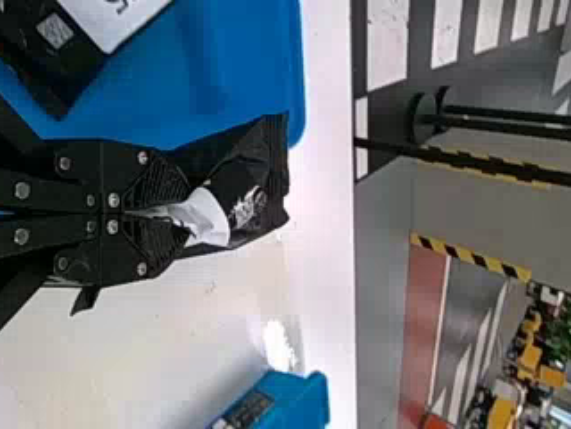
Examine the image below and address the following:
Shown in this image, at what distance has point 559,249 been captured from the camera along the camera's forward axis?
6.760ft

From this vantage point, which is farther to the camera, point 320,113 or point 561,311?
point 561,311

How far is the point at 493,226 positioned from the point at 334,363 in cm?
201.6

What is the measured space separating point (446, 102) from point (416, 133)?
45.9 centimetres

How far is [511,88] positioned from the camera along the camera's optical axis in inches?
148.31

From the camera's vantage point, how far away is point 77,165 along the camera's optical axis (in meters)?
0.147

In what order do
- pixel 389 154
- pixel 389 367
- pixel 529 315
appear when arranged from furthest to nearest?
pixel 529 315 > pixel 389 367 > pixel 389 154

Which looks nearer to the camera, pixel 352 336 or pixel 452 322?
pixel 352 336

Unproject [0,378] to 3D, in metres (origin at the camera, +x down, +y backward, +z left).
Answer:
(0.118, -0.291, 0.204)

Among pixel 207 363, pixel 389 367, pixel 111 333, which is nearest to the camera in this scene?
pixel 111 333

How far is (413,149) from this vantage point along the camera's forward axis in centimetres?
164.0

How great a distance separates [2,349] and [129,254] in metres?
0.195

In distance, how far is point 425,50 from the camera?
222.7 cm

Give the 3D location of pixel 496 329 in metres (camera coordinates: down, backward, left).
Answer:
(2.087, -6.710, -3.827)

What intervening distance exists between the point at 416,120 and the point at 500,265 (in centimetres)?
105.6

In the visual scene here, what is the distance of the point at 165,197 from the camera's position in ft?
0.599

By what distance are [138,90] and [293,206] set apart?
9.07 inches

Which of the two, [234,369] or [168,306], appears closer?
[168,306]

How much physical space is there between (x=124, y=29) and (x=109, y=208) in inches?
5.93

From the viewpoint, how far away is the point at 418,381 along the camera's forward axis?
393.1 cm

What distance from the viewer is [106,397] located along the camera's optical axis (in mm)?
360

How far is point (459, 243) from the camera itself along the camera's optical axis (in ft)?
8.169

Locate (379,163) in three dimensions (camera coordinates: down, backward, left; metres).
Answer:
(-0.291, -2.176, -0.538)
